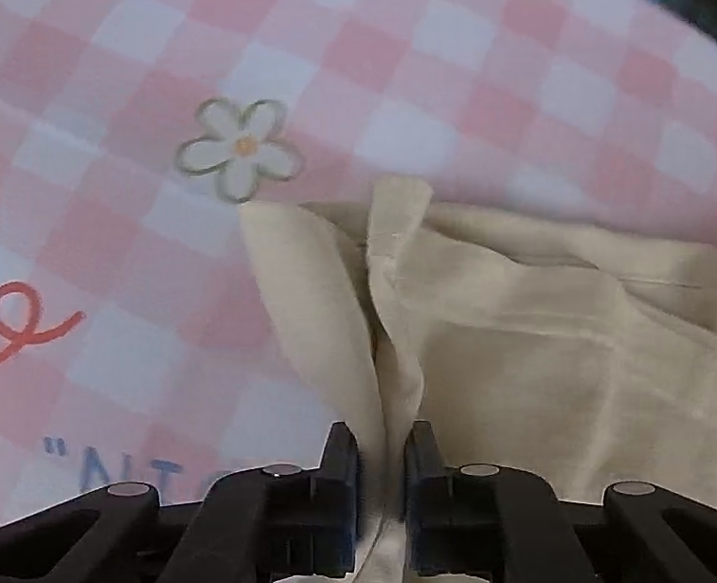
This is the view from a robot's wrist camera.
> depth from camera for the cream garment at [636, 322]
21.5 centimeters
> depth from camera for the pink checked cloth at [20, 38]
21.8 centimeters
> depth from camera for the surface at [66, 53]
21.9 centimeters
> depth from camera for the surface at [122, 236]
20.8 centimeters
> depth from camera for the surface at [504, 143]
23.8 centimeters
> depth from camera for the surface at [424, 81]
23.9 centimeters
